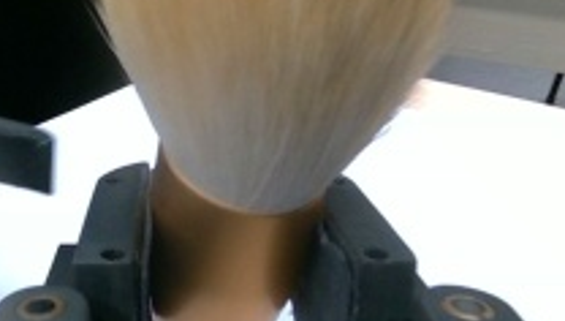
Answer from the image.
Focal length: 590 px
**Question:** Estimate the distance between the camera and pixel (126, 289). Measure in m. Reply in plain English.
**Answer:** The depth is 0.07 meters.

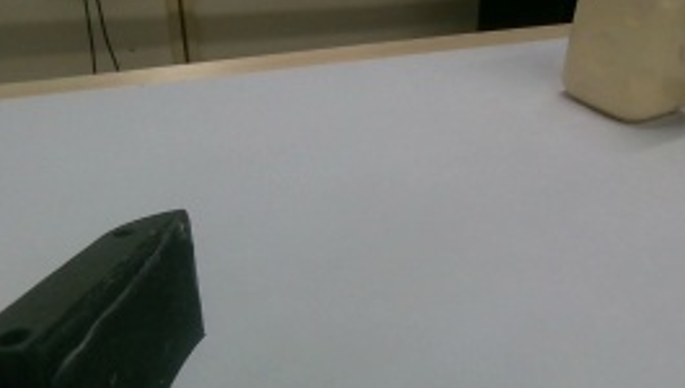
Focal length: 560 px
**Question:** Estimate the distance between the camera and pixel (138, 169). Measure in m. Reply in plain English.
**Answer:** The depth is 0.31 meters.

